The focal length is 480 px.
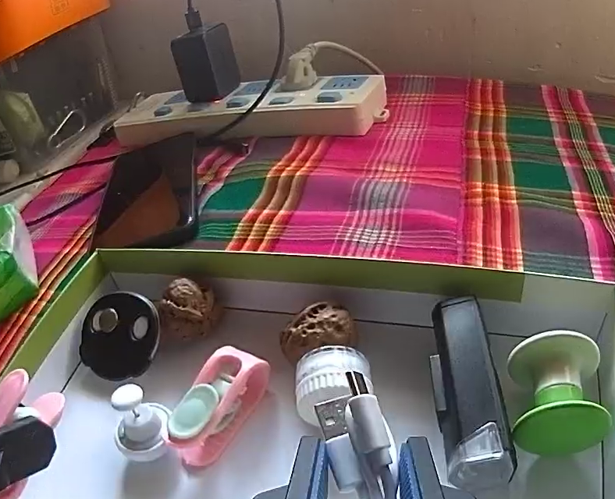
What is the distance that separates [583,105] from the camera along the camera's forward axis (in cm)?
36.3

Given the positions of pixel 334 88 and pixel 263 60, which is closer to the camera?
pixel 334 88

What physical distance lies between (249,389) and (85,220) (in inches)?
9.30

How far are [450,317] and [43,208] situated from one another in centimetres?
37.2

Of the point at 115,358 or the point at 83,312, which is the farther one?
the point at 83,312

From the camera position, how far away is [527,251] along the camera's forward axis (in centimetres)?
22.5

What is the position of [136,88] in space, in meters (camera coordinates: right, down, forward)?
(-0.228, -0.220, 0.591)

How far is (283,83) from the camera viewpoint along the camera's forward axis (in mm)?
392

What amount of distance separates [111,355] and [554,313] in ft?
0.628

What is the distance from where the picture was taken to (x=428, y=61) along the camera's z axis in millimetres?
464

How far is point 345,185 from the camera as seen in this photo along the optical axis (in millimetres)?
292

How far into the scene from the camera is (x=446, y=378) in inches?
5.86

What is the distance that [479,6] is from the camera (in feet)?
1.352

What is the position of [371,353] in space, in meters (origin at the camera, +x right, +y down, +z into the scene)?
(0.026, 0.042, 0.190)

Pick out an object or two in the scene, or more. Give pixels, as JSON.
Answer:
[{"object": "coiled white cable", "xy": [374, 495]}]

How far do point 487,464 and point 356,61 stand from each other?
0.420m

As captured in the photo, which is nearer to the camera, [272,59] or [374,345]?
[374,345]

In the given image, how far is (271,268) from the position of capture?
202 millimetres
